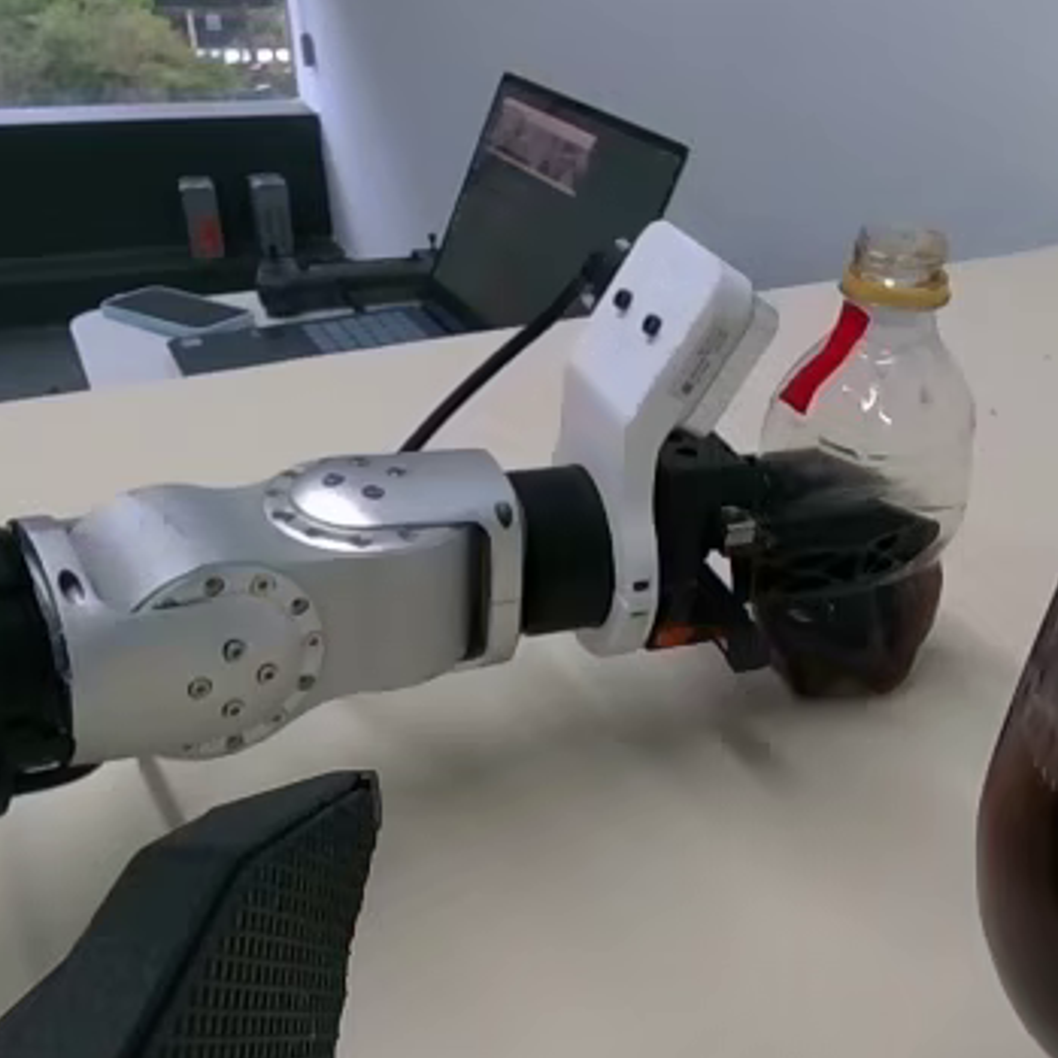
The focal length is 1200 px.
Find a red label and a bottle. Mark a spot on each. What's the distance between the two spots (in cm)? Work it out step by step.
Red label: pixel (850, 328), depth ≈ 36.7 cm
Bottle: pixel (871, 422), depth ≈ 36.4 cm
Gap across the image ≈ 3.0 cm
Depth gap = 36.7 - 36.4 = 0.3 cm
Distance = √(gap across the image² + depth gap²) = √(3.0² + 0.3²) = 3.0 cm
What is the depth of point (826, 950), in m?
0.319
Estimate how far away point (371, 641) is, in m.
0.308
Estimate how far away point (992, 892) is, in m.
0.191
